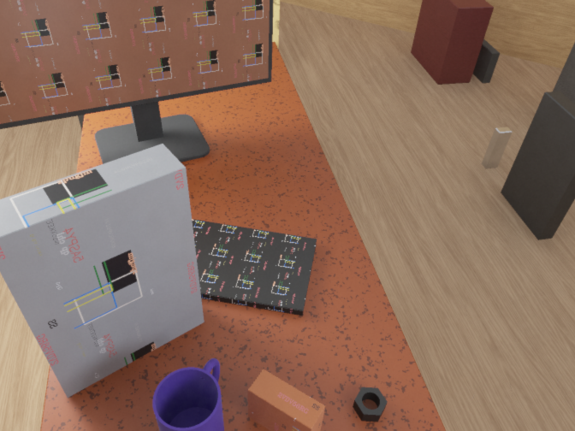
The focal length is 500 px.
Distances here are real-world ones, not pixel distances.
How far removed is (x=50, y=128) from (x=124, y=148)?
1798 mm

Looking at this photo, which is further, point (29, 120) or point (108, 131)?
point (108, 131)

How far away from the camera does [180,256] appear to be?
65.2cm

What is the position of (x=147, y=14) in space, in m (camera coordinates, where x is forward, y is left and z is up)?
(0.916, 0.253, 0.365)

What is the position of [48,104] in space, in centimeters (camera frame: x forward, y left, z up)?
(94.9, 44.7, 20.7)

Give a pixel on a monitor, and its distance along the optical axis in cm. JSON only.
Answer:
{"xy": [111, 61], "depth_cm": 94.5}

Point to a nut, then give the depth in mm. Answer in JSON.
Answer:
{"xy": [371, 396], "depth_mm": 686}

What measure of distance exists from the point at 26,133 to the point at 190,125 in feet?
5.942

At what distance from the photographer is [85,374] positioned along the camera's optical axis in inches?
26.49

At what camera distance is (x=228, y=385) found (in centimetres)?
70.1

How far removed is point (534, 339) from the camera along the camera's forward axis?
1.796 meters

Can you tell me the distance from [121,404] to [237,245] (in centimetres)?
31.3

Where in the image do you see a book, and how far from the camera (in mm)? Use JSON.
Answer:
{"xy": [253, 266], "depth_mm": 843}

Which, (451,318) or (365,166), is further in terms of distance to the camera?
(365,166)

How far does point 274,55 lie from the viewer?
144.5 cm

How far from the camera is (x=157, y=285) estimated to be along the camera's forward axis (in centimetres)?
65.7

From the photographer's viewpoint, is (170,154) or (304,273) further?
(304,273)

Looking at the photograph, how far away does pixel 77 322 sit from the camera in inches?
23.90

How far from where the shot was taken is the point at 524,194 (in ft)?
7.291

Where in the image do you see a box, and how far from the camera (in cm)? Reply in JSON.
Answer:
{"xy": [100, 262], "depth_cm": 57.4}

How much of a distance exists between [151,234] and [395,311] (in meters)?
1.424
